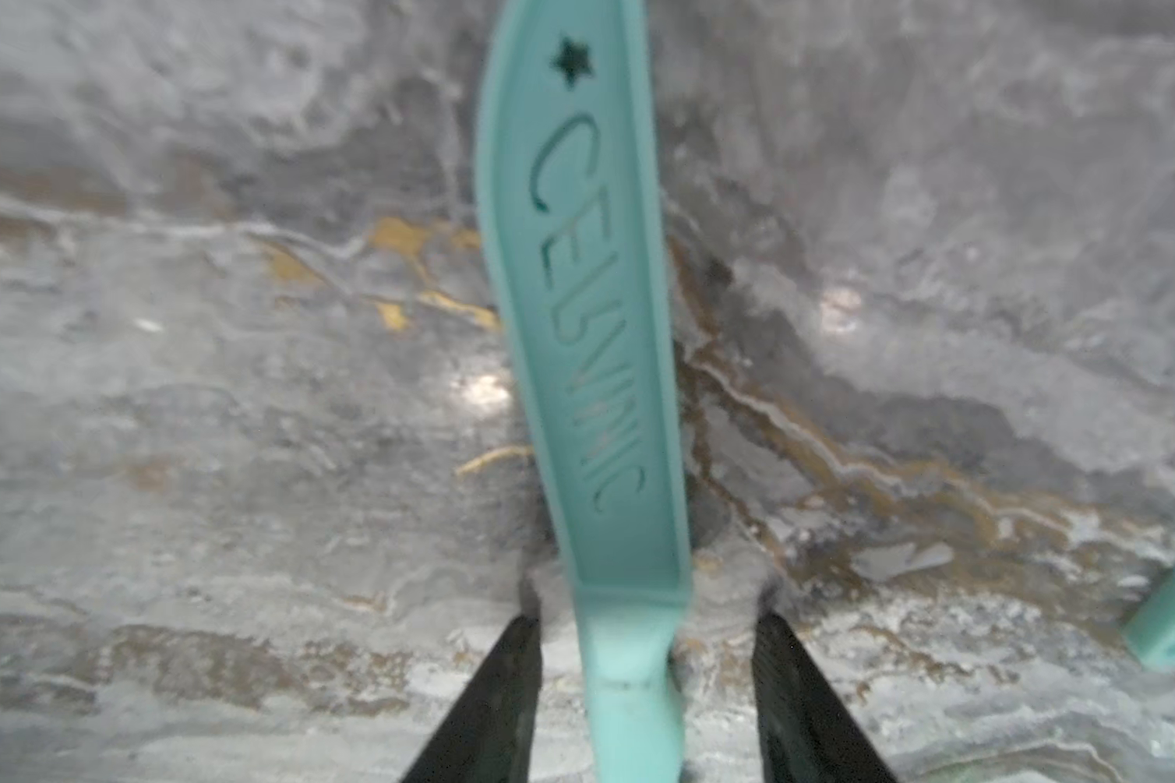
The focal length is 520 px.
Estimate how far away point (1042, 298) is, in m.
0.064
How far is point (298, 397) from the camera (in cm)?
7.3
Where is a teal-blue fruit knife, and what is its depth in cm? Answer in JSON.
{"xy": [585, 315], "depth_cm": 6.1}
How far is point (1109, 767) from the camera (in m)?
0.123
